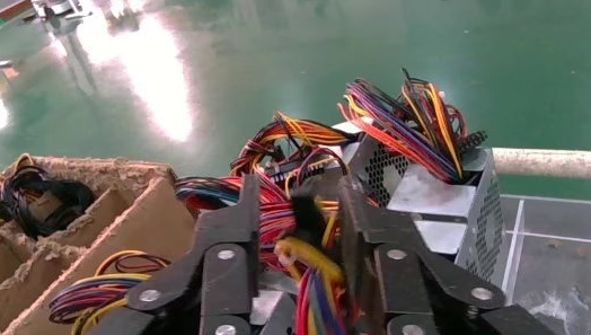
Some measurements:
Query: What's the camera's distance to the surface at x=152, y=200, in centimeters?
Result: 43.8
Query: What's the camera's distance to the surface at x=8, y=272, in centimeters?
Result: 49.3
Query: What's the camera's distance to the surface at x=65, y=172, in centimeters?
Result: 54.1
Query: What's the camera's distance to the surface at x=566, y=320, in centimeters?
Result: 42.7
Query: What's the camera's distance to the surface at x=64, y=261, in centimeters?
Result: 43.5
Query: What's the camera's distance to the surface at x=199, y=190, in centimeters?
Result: 37.1
